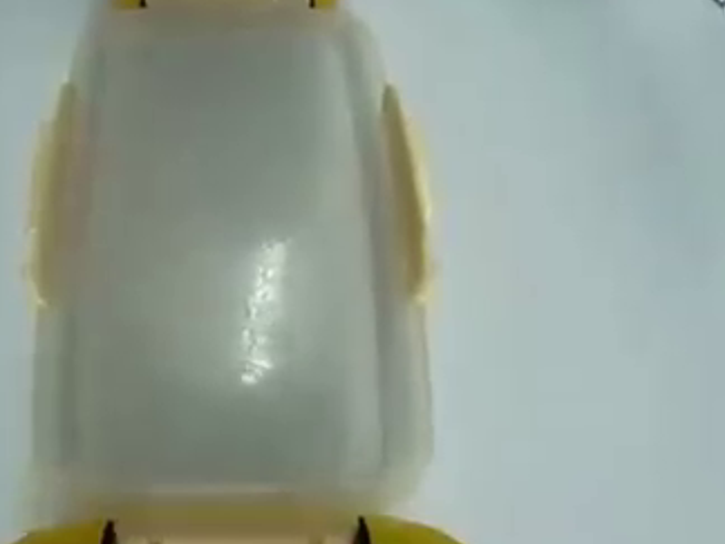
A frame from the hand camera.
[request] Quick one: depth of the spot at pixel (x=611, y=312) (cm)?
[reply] 18.2 cm
